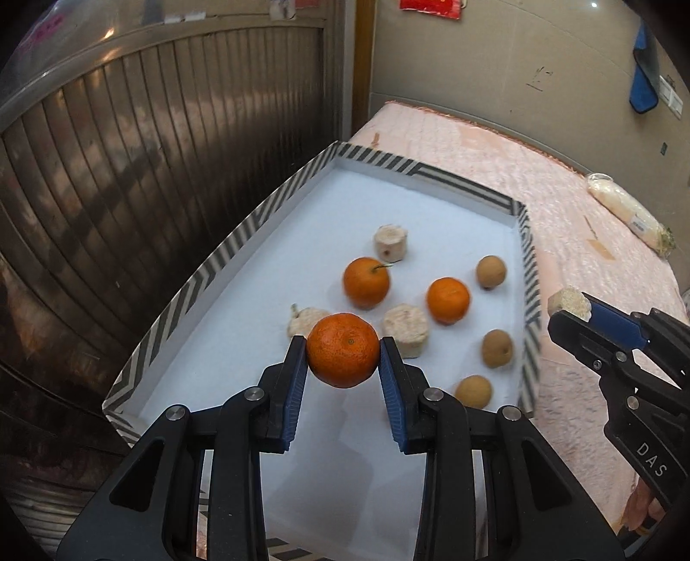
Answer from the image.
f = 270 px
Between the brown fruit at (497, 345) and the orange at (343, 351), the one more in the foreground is the orange.
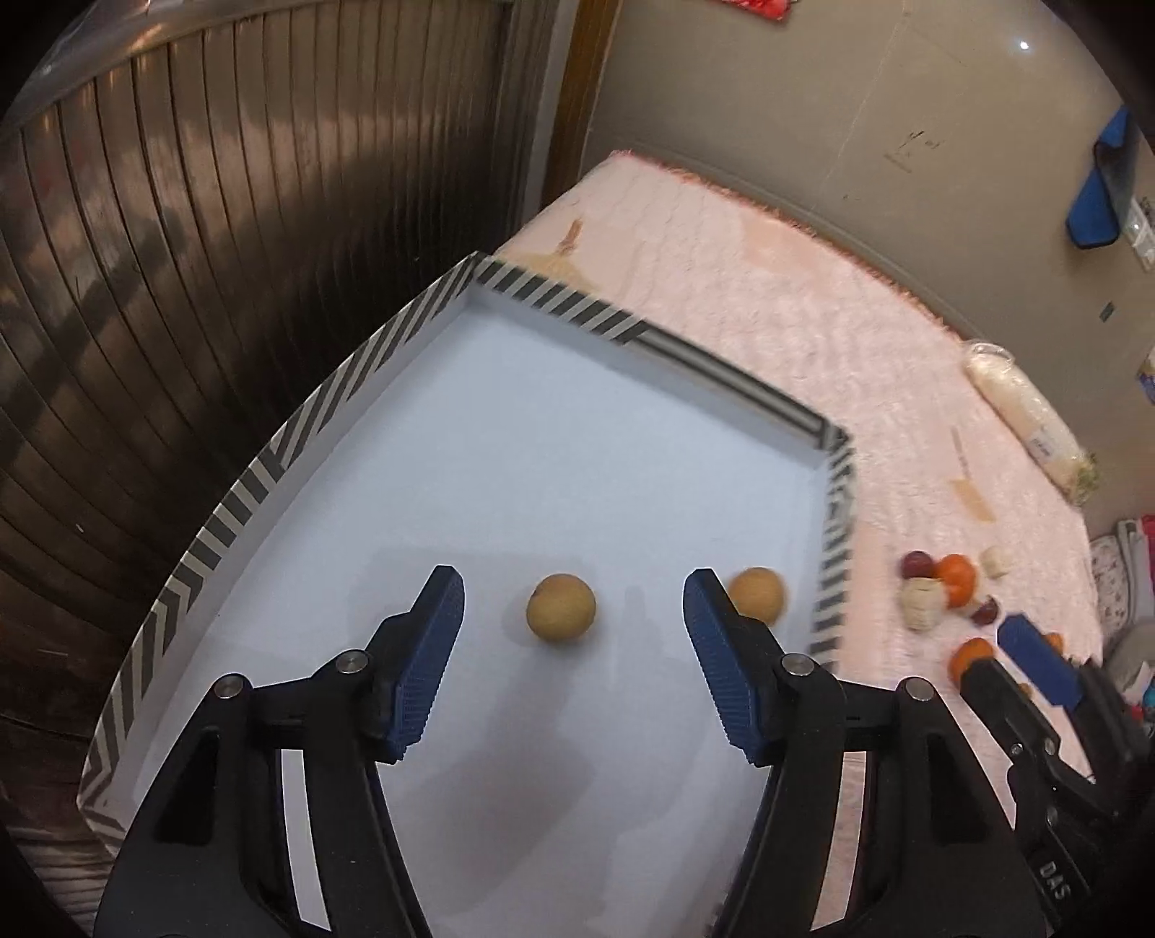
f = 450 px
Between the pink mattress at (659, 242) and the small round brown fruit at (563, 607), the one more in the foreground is the small round brown fruit.
